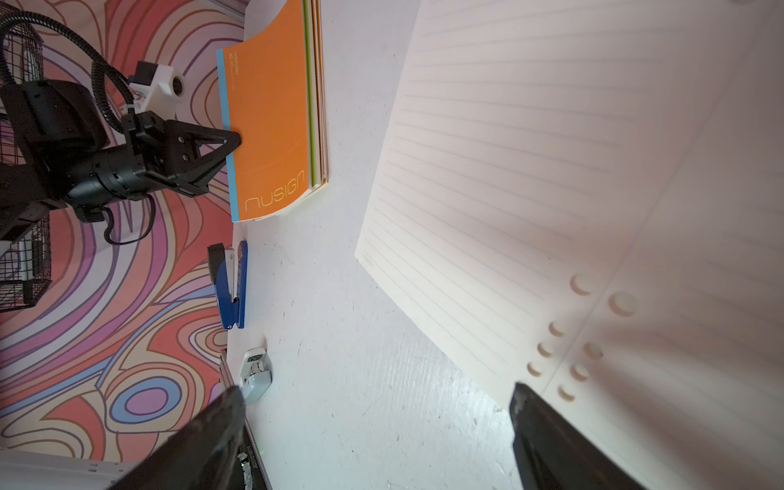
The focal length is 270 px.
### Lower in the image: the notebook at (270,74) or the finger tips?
the finger tips

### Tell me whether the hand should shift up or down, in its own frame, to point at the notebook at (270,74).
up

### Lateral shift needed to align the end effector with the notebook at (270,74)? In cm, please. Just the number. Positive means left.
14.0

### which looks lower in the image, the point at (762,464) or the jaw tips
the point at (762,464)

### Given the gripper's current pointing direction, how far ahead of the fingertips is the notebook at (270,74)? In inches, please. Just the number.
13.0

